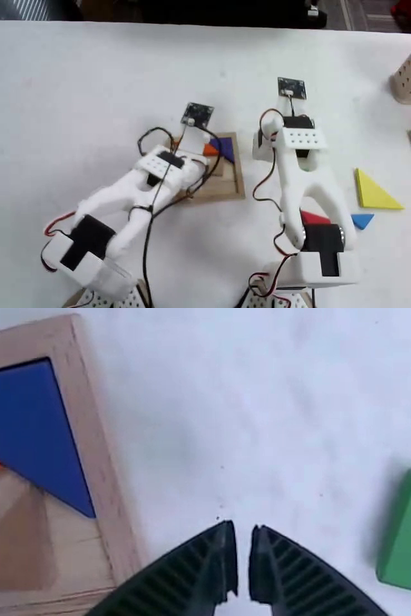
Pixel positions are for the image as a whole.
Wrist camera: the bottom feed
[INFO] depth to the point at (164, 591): 4 inches
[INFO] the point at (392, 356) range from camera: 5 inches
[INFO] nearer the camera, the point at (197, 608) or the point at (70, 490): the point at (197, 608)
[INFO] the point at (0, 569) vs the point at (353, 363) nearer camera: the point at (353, 363)
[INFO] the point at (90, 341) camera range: 6 inches
